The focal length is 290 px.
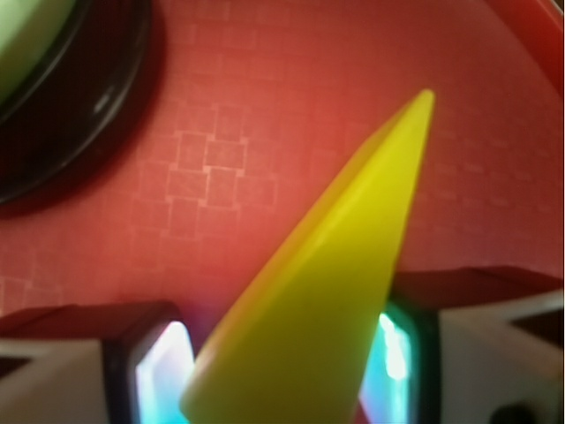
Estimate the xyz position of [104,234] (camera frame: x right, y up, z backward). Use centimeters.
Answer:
(-4.0, -0.5, -7.1)

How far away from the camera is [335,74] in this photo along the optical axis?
0.077m

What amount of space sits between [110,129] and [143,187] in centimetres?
1.5

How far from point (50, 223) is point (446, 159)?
0.104 meters

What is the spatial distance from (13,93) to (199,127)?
3.9cm

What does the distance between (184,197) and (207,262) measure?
17 mm

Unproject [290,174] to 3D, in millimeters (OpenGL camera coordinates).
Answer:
(5, 11, -74)

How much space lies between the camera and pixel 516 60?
0.267 feet

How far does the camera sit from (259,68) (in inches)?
3.01

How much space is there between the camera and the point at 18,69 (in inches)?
1.81

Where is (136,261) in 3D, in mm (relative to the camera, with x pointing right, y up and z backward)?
(-32, -11, -70)

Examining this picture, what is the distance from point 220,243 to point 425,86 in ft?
0.232

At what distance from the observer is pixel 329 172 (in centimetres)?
7.4

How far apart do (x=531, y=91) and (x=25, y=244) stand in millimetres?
150

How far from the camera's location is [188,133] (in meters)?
0.074

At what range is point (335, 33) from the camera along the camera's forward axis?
0.079 meters

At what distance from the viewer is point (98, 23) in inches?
2.13

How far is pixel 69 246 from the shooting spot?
0.229 feet
